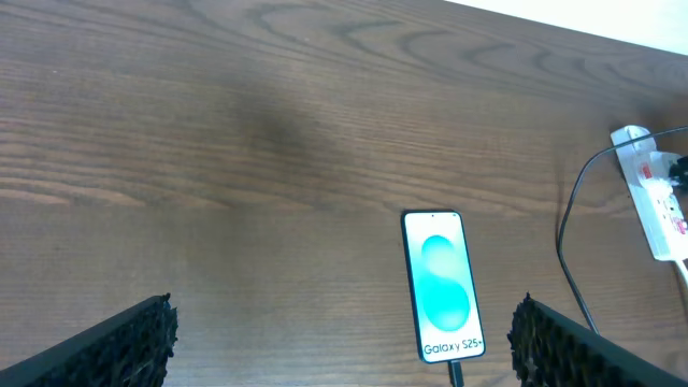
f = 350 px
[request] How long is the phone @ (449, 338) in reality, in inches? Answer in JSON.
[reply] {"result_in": 6.3}
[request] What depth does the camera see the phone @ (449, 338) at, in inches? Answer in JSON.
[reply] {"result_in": 14.2}
